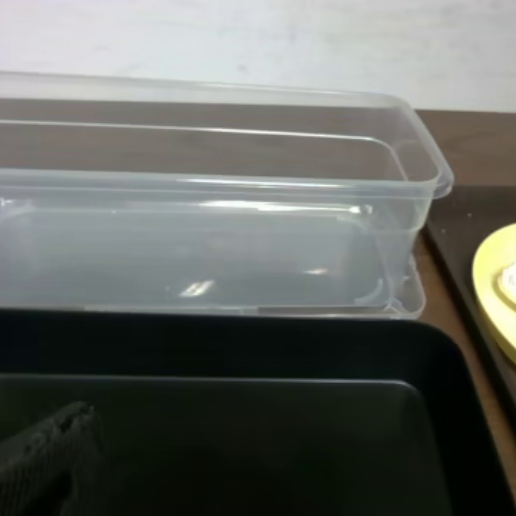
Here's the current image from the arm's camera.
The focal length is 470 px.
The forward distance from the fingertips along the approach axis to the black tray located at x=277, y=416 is 10.8 cm.
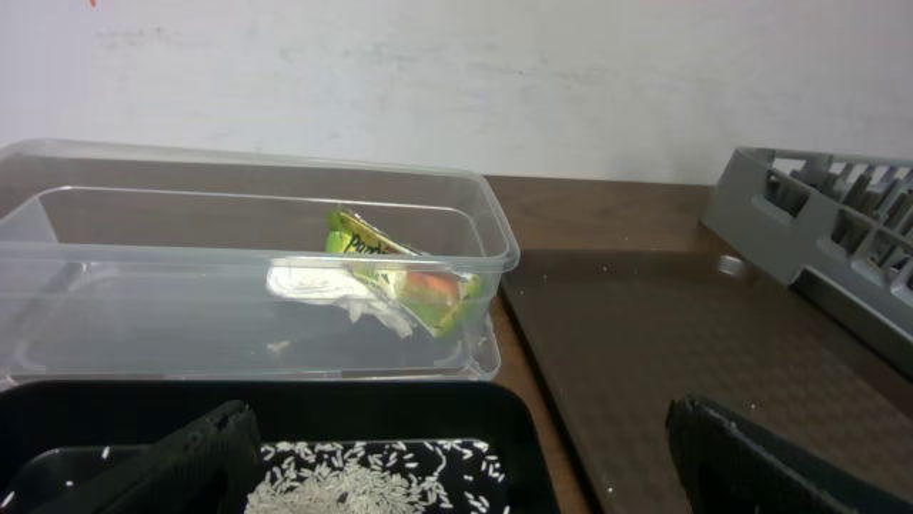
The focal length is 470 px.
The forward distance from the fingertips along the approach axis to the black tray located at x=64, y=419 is 10.2 cm.
